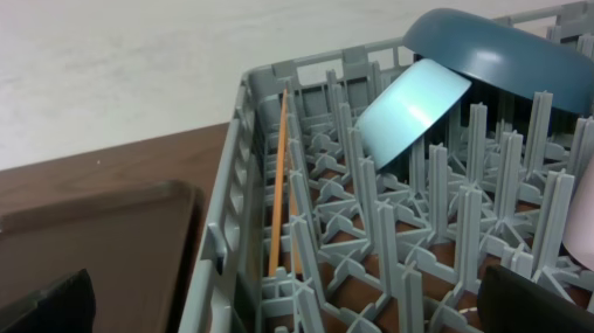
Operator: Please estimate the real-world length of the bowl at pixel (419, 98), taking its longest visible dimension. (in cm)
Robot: 9.9 cm
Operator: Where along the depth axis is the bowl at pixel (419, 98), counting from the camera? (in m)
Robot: 0.313 m
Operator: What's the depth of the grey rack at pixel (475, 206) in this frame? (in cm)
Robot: 23.1 cm
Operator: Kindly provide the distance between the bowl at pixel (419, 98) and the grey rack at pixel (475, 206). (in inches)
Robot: 4.5 in
